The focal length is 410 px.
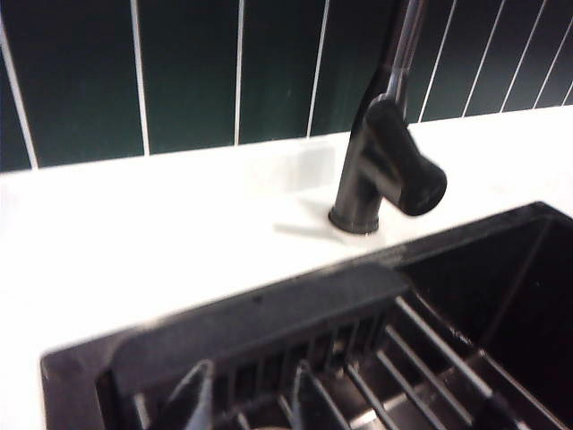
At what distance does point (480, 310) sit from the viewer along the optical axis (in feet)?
1.551

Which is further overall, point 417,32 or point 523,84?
point 523,84

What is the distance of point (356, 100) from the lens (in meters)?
0.407

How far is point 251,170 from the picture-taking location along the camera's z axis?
373 millimetres

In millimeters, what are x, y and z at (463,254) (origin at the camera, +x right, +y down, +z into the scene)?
(159, 37, 384)

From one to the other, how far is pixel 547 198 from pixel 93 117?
1.570 ft

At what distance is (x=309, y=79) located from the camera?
36.6 centimetres

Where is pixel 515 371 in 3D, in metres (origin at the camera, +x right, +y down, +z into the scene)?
(0.270, 0.190, 0.499)

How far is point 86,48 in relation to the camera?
10.50 inches

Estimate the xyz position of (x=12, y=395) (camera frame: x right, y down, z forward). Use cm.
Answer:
(-14.7, 9.4, 21.2)

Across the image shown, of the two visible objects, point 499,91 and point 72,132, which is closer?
point 72,132

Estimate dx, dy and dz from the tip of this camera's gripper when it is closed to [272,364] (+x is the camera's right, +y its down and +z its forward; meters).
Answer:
(-0.006, 0.063, 0.184)

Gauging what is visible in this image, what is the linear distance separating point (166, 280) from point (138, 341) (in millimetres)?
60

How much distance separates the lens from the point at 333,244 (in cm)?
35.6

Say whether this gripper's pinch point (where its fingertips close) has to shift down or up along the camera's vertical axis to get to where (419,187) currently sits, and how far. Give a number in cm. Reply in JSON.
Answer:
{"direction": "up", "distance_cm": 5.8}

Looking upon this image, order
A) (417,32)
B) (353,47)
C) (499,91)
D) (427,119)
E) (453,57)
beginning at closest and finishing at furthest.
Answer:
(417,32)
(353,47)
(453,57)
(427,119)
(499,91)

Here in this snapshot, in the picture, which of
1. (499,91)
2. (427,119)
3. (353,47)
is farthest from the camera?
(499,91)

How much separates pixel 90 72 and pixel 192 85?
71mm

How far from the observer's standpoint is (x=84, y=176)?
304 mm

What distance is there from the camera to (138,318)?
26.4 cm

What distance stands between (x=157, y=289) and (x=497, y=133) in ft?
1.549

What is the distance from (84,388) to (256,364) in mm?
100

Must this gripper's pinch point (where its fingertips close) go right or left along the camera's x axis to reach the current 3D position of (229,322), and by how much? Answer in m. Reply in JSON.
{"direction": "left", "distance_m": 0.032}

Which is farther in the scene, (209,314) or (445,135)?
(445,135)

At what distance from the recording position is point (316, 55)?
1.170ft

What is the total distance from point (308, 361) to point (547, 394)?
346mm

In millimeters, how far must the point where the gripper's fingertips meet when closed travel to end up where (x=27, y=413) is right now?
178
